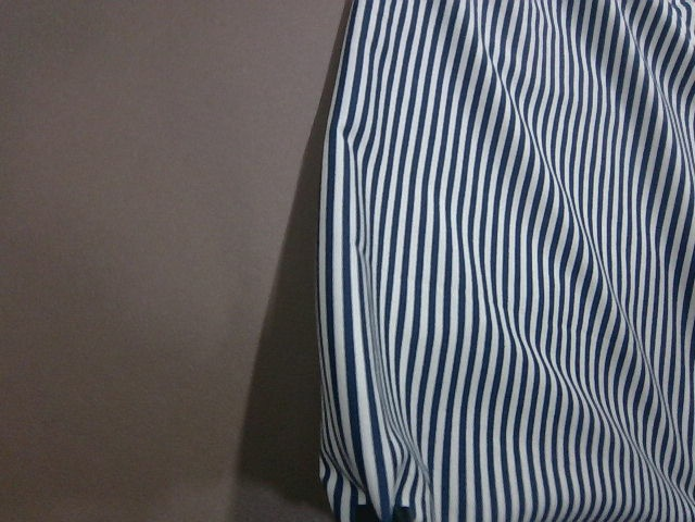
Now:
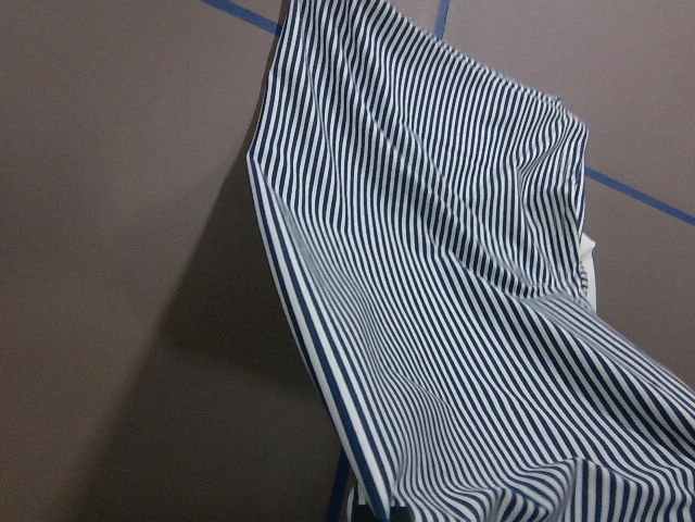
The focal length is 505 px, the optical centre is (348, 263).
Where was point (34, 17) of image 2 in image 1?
out of view
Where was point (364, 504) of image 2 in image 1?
on the gripper
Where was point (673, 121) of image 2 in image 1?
out of view
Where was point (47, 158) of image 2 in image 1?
out of view
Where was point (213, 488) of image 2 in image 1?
out of view
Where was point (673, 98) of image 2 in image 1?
out of view
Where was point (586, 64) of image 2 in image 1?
out of view
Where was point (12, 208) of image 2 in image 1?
out of view
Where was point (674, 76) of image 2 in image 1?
out of view
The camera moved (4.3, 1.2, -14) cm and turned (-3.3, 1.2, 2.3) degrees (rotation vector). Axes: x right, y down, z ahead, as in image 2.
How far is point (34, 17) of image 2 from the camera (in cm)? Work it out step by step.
Same point in image 1: out of view, so can't triangulate
Depth ≈ 30.7 cm
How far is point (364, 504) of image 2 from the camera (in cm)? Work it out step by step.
Same point in image 1: it moves with the camera, so can't triangulate
Depth ≈ 15.5 cm
